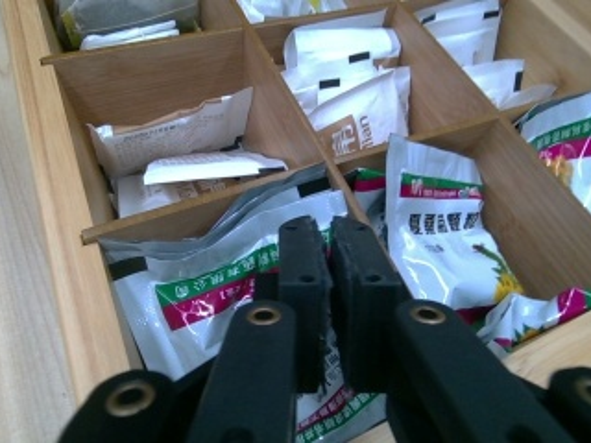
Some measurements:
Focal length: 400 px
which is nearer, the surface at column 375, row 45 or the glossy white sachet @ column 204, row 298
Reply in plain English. Measured from the camera, the closer of the surface at column 375, row 45 and the glossy white sachet @ column 204, row 298 is the glossy white sachet @ column 204, row 298.
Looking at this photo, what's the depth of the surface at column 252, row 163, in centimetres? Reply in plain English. Measured from the camera, the surface at column 252, row 163 is 14.5 centimetres away.
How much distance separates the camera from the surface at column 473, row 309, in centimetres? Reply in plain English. The surface at column 473, row 309 has a depth from the camera of 11.8 centimetres.
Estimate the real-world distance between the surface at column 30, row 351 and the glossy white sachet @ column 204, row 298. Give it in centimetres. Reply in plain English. The direct distance between the surface at column 30, row 351 and the glossy white sachet @ column 204, row 298 works out to 9.7 centimetres.
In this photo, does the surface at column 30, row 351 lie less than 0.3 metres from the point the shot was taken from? yes
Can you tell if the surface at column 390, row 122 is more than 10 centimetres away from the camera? yes
